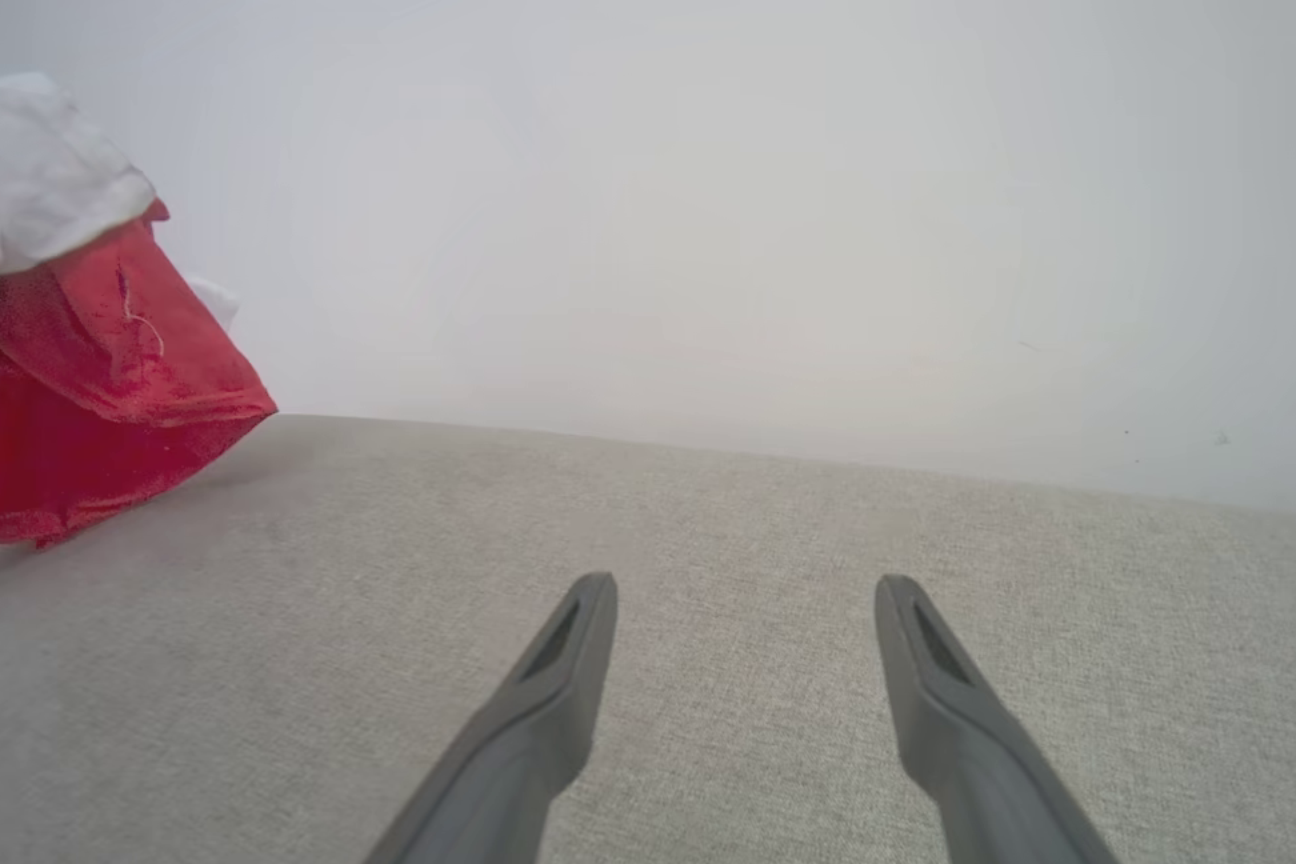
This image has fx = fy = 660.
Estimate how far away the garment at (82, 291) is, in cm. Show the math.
Real size ≈ 21.7 cm
Opposite edges: (82, 112), (82, 528)
Size in the image = 528 - 112 = 416 px
Depth = focal length · real size / size in the image = 660 · 21.7 / 416 = 34.4 cm
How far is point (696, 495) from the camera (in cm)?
34.3
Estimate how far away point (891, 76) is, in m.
0.42
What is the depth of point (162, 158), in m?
0.63
